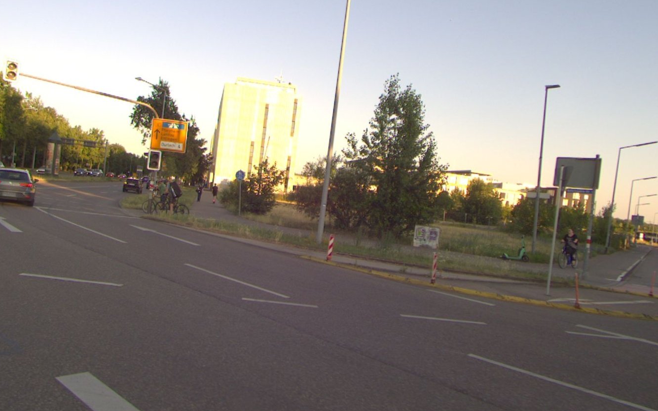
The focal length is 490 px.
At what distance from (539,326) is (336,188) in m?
18.2

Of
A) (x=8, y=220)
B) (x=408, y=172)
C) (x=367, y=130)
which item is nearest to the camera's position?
(x=8, y=220)

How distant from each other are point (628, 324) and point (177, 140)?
20.1 meters

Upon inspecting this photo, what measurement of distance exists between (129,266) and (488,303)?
7114 millimetres

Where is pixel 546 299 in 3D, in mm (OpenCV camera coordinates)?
(5159, 2172, 12109)

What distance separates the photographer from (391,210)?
78.7 ft

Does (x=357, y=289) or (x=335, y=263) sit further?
(x=335, y=263)

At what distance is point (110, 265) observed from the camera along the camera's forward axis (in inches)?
332

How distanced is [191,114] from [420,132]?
3079 cm

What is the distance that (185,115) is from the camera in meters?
46.2

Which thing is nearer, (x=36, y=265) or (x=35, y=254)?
(x=36, y=265)

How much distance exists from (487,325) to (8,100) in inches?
2753

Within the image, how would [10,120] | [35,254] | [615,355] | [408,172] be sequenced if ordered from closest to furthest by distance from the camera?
[615,355] < [35,254] < [408,172] < [10,120]

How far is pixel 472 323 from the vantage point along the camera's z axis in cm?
797

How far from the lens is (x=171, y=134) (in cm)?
2389

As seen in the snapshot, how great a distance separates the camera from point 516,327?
813 cm

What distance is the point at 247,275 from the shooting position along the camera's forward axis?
31.0 ft

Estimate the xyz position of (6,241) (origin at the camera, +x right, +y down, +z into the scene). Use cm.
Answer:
(-660, 71, 944)

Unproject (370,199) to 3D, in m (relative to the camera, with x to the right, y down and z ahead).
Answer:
(1.99, -0.26, 23.99)

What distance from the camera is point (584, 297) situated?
13656 millimetres

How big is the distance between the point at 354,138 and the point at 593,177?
34.3ft

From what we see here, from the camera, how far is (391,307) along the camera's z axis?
831 centimetres
